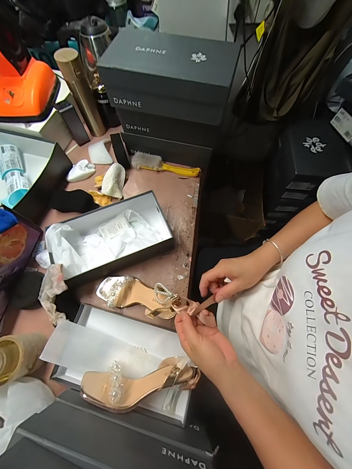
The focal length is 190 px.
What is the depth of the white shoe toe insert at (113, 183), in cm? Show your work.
Opposite edges: (117, 162), (112, 197)
Actual size ≈ 11.3 cm
Size in the image = sqrt((117 - 112)^2 + (197 - 162)^2) = 35 px
Depth = focal length * actual size / size in the image = 190 * 11.3 / 35 = 61.3 cm
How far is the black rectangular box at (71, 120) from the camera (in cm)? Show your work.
Opposite edges: (60, 101), (85, 143)
Actual size ≈ 16.9 cm
Size in the image = sqrt((85 - 60)^2 + (143 - 101)^2) = 49 px
Depth = focal length * actual size / size in the image = 190 * 16.9 / 49 = 65.5 cm
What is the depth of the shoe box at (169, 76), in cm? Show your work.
Opposite edges: (97, 63), (230, 85)
Actual size ≈ 32.9 cm
Size in the image = sqrt((230 - 97)^2 + (85 - 63)^2) = 135 px
Depth = focal length * actual size / size in the image = 190 * 32.9 / 135 = 46.3 cm
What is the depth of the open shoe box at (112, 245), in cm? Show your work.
Opposite edges: (50, 262), (164, 216)
Actual size ≈ 33.8 cm
Size in the image = sqrt((164 - 50)^2 + (262 - 216)^2) = 123 px
Depth = focal length * actual size / size in the image = 190 * 33.8 / 123 = 52.2 cm
